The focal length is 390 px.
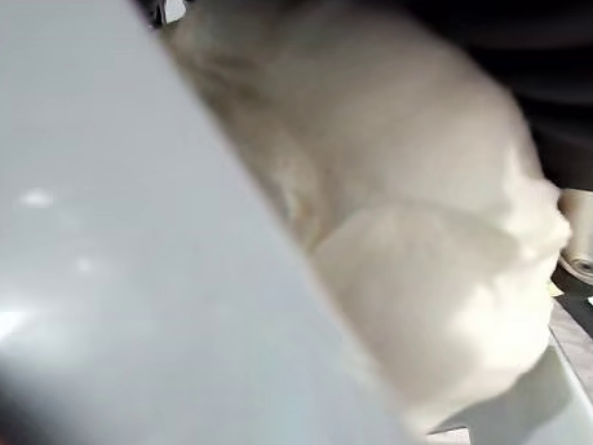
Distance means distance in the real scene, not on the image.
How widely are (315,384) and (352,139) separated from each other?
0.030 metres

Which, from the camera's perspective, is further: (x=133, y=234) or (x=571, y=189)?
(x=571, y=189)

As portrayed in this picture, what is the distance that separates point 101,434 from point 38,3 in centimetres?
4.3

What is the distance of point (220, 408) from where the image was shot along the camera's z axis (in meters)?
0.038

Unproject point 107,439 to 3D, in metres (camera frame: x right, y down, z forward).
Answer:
(-0.017, 0.020, 0.035)

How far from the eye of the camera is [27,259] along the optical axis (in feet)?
0.158

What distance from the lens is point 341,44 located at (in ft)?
0.159

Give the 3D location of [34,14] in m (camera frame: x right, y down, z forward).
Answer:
(-0.027, -0.021, 0.038)

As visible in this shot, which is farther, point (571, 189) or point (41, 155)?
point (571, 189)

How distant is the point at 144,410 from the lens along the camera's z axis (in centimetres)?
3.5

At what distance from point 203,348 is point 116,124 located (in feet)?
0.082

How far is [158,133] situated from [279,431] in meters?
0.034

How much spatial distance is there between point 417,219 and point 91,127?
0.129ft

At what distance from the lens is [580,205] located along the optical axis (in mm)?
66

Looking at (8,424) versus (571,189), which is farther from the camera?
(571,189)

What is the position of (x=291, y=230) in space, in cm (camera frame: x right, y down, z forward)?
(-0.1, 0.1, 5.0)

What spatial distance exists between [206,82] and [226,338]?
0.118 feet

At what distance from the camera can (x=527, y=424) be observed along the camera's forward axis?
102mm

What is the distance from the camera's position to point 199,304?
3.9 centimetres

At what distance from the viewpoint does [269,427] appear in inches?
1.58

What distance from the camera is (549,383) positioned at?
96 mm
